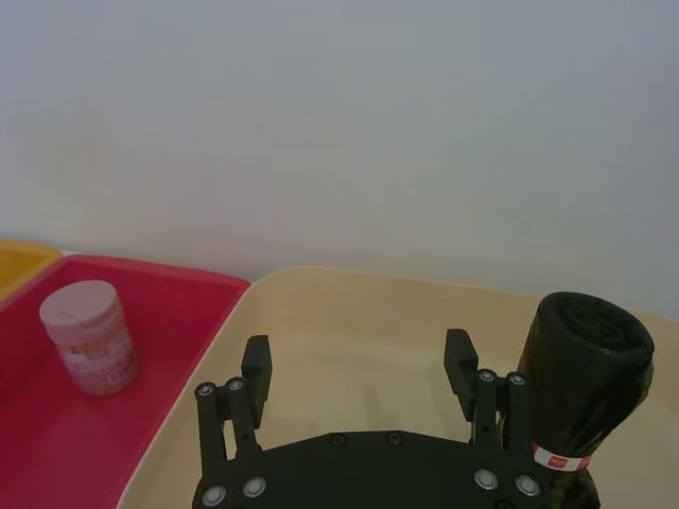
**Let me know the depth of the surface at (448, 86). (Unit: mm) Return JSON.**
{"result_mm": 296}

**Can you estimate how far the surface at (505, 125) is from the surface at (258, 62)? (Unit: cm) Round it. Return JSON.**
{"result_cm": 19}

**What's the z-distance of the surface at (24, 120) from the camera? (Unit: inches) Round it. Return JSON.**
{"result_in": 16}

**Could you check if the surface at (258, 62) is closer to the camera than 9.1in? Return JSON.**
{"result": false}

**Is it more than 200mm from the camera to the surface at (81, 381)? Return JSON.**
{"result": true}

